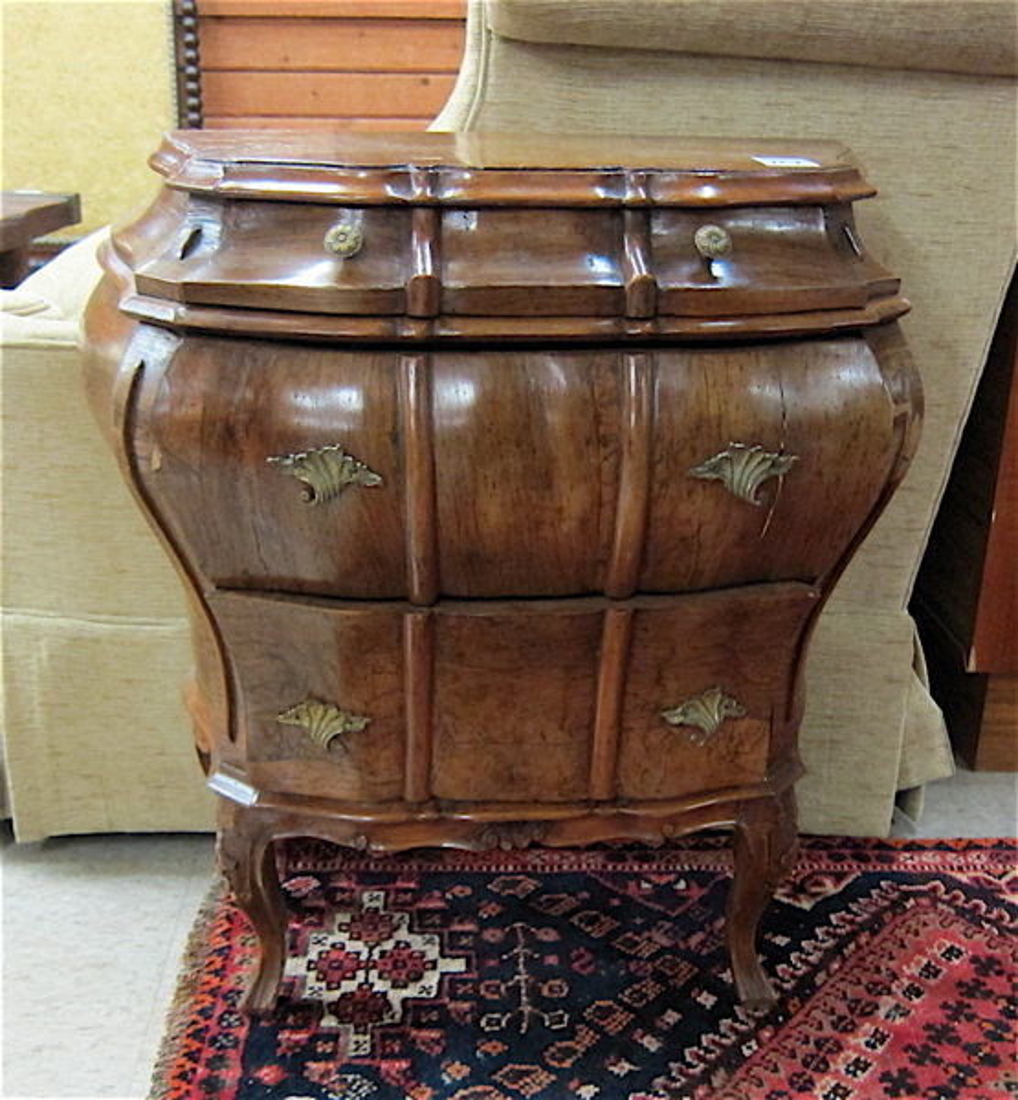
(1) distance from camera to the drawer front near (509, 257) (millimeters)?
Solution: 1431 mm.
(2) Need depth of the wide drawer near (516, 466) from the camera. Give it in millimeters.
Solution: 1446 mm.
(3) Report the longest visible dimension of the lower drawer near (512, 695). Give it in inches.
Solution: 18.8 in.
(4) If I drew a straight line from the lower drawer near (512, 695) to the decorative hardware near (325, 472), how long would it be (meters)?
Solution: 0.274 m.
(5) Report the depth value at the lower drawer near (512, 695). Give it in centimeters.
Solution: 157.4 cm.
